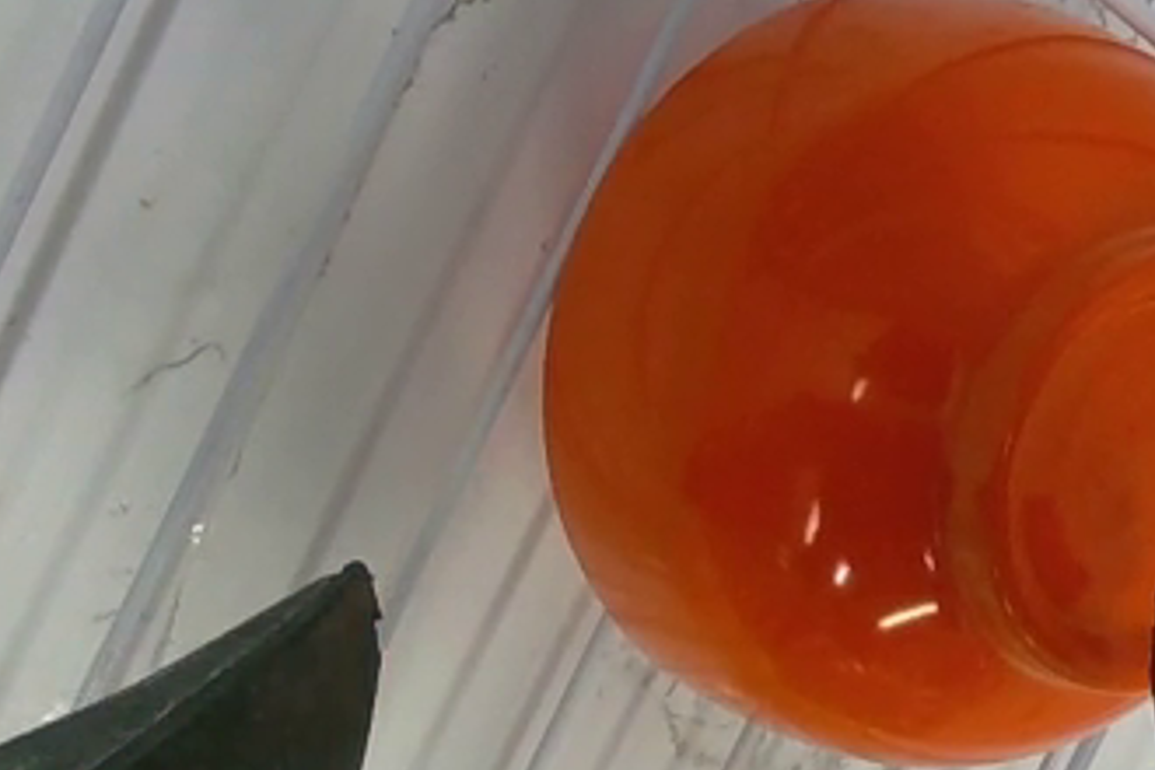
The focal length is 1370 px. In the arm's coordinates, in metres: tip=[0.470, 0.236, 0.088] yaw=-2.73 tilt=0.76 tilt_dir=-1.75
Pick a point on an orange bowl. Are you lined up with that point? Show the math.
Orange bowl: at (943, 348)
Spot straight below the gripper: (734, 592)
Gap right in the picture ≈ 0.018 m
Gap up in the picture ≈ 0.028 m
Picture right, in the arm's axes = (cos(yaw), sin(yaw)) = (cos(-2.73), sin(-2.73)) = (-0.916, -0.400)
Picture up, in the arm's axes = (-sin(yaw), cos(yaw)) = (0.400, -0.916)
Move = gap right · picture right + gap up · picture up = 0.018 · (-0.916, -0.400) + 0.028 · (0.400, -0.916) = (-0.005, -0.033) m
Goal = tip + move = (0.470, 0.236) + (-0.005, -0.033) = (0.465, 0.203) m
Length of the move = √((-0.005)² + (-0.033)²) = 0.033 m
Lined up (within 0.02 m)? 0.033 ≥ 0.02, so no
